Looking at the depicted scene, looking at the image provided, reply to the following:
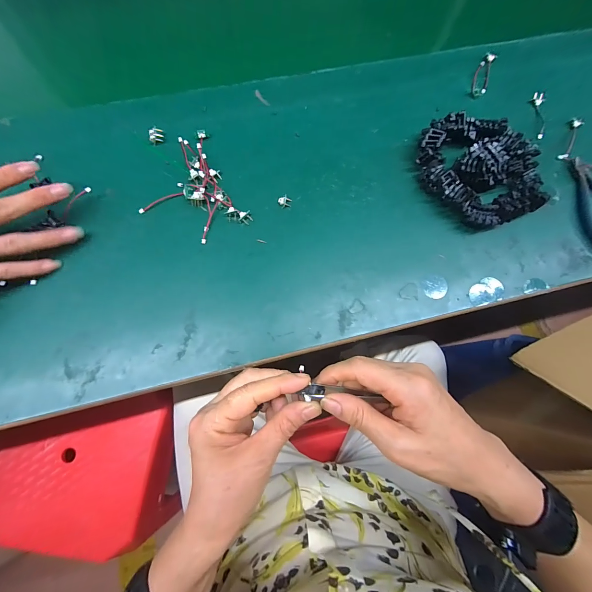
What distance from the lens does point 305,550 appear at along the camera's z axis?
0.861ft

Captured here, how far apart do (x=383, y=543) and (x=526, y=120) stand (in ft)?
1.724

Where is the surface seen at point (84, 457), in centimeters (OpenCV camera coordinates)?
(-37.0, 28.2, 49.9)

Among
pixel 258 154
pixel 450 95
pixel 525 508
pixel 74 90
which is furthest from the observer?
pixel 74 90

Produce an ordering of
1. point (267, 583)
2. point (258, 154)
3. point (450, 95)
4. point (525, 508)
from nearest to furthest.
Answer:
point (525, 508) < point (267, 583) < point (258, 154) < point (450, 95)

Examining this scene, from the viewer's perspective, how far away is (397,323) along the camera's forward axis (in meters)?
0.304

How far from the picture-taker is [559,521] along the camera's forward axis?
0.204 metres

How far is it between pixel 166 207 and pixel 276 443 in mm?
272

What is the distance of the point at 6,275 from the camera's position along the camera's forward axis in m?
0.275

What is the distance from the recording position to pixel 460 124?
0.335m

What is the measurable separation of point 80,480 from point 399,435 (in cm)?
57.3

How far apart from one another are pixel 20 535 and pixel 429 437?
0.655m

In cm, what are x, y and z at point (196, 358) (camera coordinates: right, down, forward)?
(-10.0, 6.3, 28.8)

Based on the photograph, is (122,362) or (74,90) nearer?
(122,362)

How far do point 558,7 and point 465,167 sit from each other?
43.53 inches

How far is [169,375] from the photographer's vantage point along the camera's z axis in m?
0.282

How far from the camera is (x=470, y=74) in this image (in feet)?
1.290

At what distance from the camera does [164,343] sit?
28.9 centimetres

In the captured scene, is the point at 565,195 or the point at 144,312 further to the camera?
the point at 565,195

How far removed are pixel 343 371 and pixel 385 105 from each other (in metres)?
0.345

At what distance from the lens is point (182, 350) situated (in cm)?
28.9

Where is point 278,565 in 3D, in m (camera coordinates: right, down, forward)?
(-0.017, 0.249, 0.263)

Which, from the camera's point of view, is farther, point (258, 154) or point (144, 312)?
point (258, 154)
